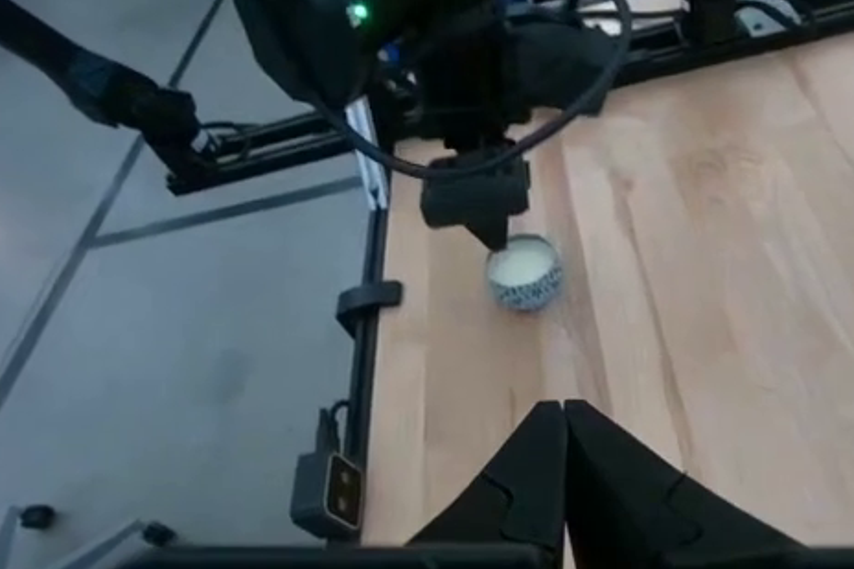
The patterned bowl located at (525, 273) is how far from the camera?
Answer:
0.467 metres
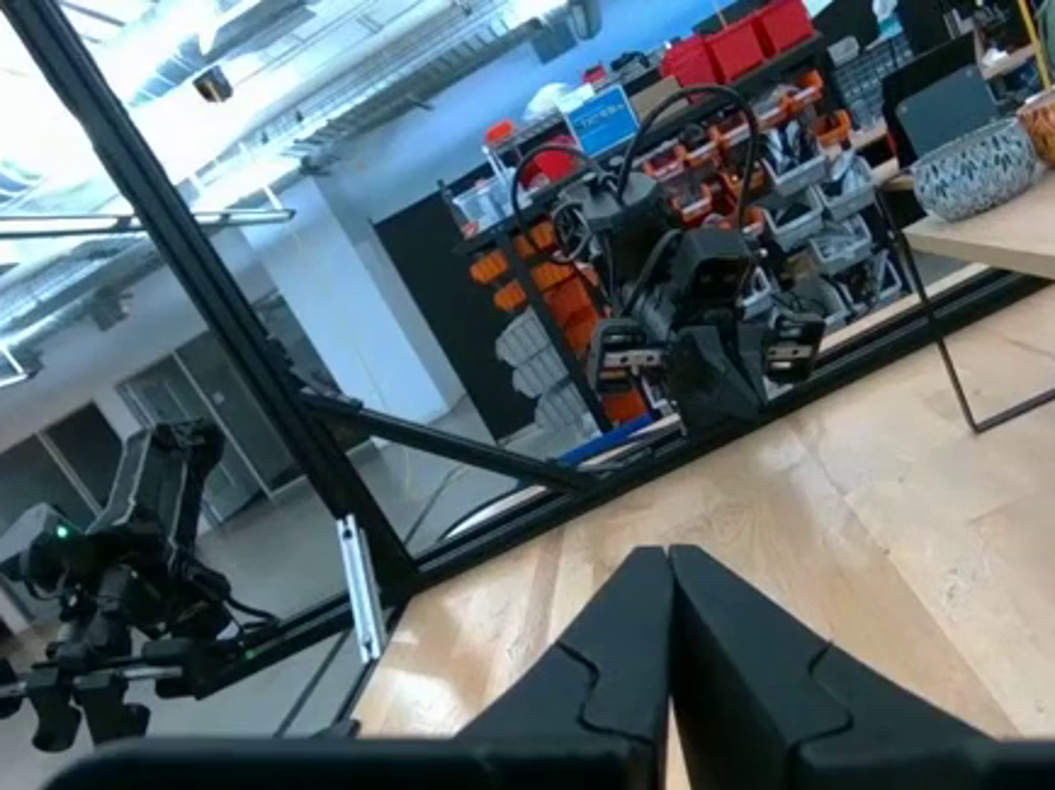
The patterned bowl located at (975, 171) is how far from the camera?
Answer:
0.419 metres
